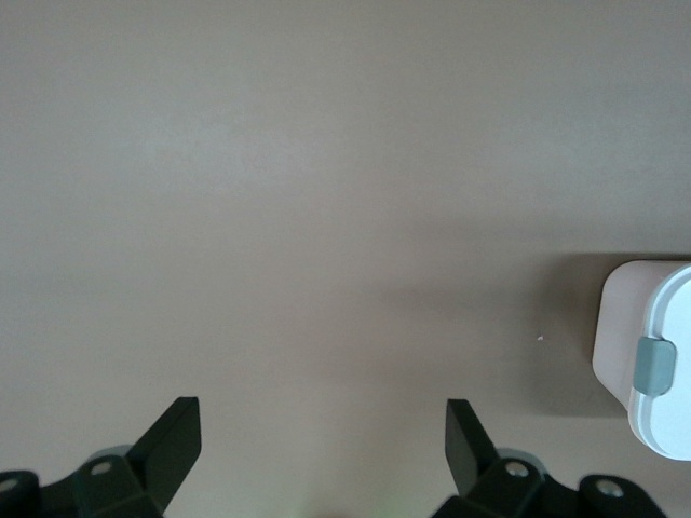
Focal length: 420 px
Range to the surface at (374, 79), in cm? Its depth is about 55.8 cm.
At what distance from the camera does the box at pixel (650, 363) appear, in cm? Close to 46.0 cm.
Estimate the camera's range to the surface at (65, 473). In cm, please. 68.0 cm, roughly.
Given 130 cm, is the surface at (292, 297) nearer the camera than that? yes
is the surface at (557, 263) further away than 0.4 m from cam yes
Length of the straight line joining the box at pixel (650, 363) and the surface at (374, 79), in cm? ~47.7 cm
